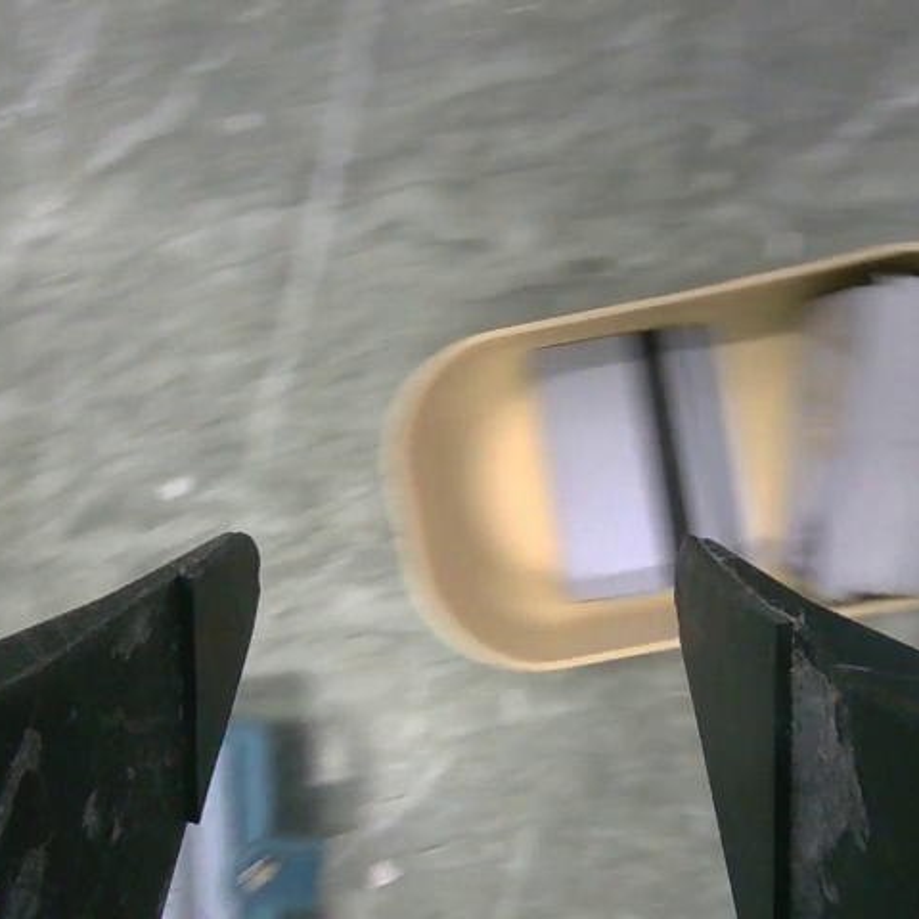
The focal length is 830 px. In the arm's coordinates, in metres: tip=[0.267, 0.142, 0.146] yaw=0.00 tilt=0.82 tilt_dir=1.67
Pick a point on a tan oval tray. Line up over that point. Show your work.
Tan oval tray: pixel (466, 470)
Going straight down, the gripper lands at: (525, 488)
Error right in the picture ≈ -0.021 m
Error up in the picture ≈ 0.006 m
Picture right, in the arm's axes = (cos(yaw), sin(yaw)) = (cos(0.00), sin(0.00)) = (1.000, 0.000)
Picture up, in the arm's axes = (-sin(yaw), cos(yaw)) = (0.000, 1.000)
Move = error right * picture right + error up * picture up = -0.021 * (1.000, 0.000) + 0.006 * (0.000, 1.000) = (-0.021, 0.006) m
Target = tip + move = (0.267, 0.142) + (-0.021, 0.006) = (0.246, 0.148) m
Distance to move = sqrt((-0.021)^2 + 0.006^2) = 0.022 m
Lined up before moving (within 0.02 m)? 0.022 >= 0.02, so no
